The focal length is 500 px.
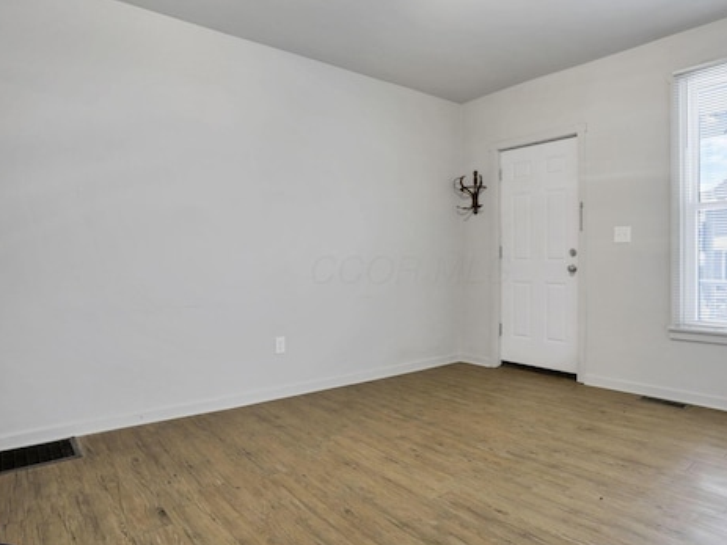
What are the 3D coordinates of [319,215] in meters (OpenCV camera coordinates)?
(-0.33, -0.45, 4.00)

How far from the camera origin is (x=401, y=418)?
325 cm

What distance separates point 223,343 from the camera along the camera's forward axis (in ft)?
11.6

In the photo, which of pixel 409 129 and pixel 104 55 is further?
pixel 409 129

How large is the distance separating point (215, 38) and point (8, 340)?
224cm

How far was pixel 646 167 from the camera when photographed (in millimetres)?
3511

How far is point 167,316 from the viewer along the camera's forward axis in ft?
10.9

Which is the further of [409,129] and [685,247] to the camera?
[409,129]

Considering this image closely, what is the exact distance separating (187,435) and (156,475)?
1.77 ft

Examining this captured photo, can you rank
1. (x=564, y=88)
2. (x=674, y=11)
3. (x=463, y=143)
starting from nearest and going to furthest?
(x=674, y=11)
(x=564, y=88)
(x=463, y=143)

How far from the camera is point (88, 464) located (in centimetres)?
264

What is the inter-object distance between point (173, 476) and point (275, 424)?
80 cm

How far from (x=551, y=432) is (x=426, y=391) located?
1.19m

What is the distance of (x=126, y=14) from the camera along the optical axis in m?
3.18

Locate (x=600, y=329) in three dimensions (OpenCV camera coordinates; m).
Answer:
(1.89, 0.45, 3.82)

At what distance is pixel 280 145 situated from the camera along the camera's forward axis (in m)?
3.78

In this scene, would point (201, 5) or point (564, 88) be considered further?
point (564, 88)

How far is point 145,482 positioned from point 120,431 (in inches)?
32.7

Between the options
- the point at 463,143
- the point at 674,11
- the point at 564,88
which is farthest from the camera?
the point at 463,143

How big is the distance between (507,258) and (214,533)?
3458mm

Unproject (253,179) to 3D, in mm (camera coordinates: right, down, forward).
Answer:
(-773, -664, 3661)

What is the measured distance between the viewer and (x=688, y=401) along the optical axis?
3272mm

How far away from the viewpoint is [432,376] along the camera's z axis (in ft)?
14.4
